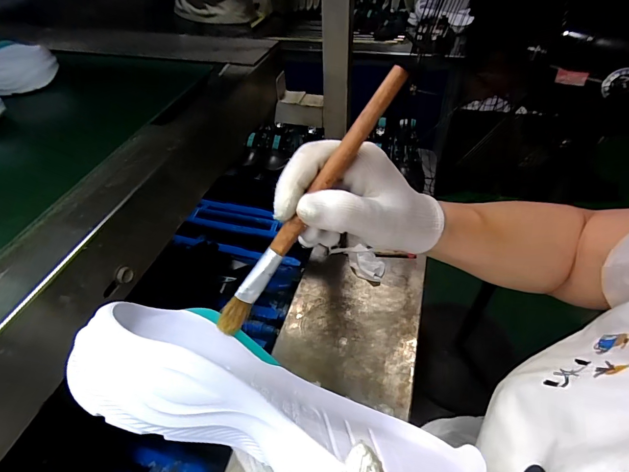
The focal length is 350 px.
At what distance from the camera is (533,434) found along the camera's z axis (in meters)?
0.23

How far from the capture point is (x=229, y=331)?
23.0cm

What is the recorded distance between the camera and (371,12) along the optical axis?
1798 mm

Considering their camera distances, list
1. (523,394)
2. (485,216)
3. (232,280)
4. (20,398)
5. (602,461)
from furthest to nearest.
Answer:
(232,280) > (20,398) > (485,216) > (523,394) > (602,461)

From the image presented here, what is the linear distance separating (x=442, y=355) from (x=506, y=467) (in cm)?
119.4

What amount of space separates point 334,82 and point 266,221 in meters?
0.43

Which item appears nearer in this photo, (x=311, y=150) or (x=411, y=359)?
(x=311, y=150)

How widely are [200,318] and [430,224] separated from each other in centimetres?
16.9

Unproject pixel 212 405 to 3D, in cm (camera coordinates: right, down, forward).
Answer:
(-4.8, 8.0, 16.6)

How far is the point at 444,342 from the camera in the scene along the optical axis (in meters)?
1.33

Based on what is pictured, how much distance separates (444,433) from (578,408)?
0.25 m

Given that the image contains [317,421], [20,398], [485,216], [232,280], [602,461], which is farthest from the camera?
[232,280]

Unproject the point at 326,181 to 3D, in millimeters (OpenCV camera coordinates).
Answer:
(7, -32, 206)

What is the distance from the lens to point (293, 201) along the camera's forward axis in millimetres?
203

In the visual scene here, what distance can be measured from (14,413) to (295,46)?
166.3cm

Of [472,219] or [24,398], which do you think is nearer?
[472,219]

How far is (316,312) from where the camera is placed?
65.3 cm

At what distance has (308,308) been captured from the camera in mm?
661

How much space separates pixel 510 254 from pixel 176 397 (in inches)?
11.01

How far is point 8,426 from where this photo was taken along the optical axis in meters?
0.44

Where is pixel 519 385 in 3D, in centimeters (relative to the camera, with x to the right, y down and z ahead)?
(15.5, 11.3, 26.6)

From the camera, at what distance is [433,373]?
4.385ft

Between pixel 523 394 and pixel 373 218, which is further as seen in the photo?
pixel 523 394
